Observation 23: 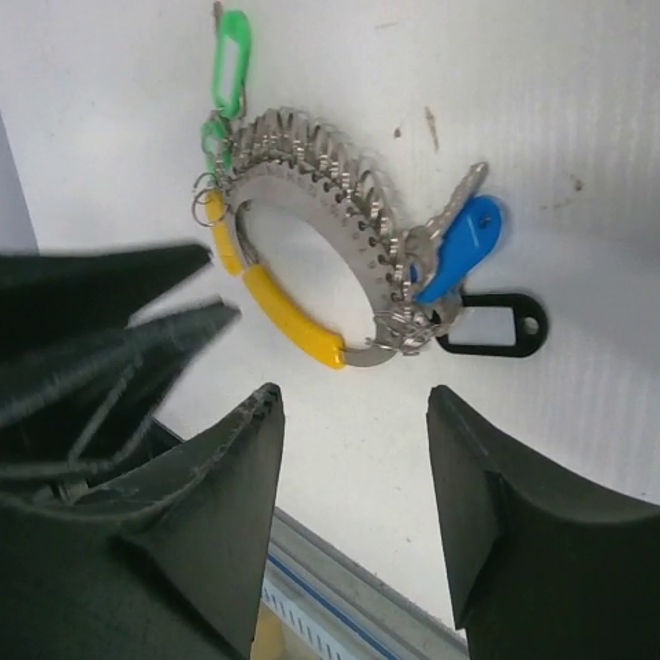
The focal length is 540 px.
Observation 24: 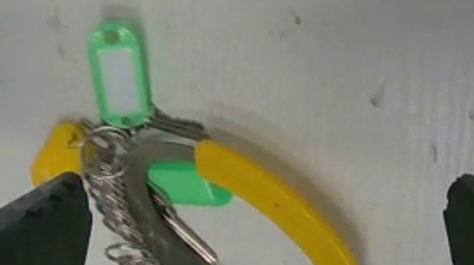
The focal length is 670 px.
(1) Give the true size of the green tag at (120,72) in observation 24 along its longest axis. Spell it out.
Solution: Forty-seven millimetres
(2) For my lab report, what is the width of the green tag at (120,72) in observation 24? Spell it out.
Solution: Twenty-three millimetres
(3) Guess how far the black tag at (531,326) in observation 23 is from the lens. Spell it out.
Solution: One hundred eighty millimetres
